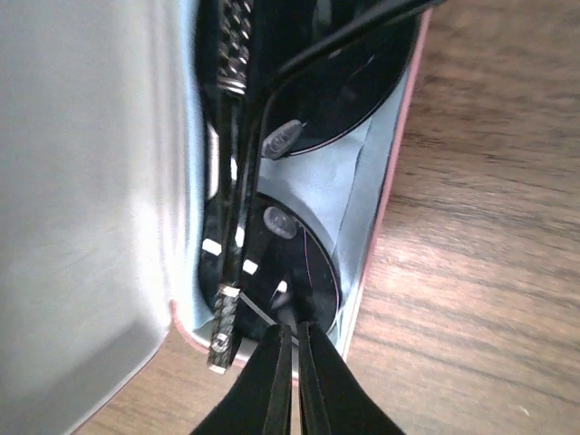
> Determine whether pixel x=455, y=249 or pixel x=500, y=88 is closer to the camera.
pixel x=500, y=88
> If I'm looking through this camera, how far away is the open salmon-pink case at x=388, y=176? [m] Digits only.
0.102
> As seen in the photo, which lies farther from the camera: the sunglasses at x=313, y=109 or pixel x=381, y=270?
pixel x=381, y=270
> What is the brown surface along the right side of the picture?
It is a surface with a wood-grain look.
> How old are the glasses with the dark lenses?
The photo can't tell how old they are.
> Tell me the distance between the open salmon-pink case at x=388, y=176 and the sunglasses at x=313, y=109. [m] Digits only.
0.029
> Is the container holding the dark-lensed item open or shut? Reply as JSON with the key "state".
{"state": "open"}
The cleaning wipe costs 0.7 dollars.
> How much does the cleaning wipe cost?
0.7 dollars
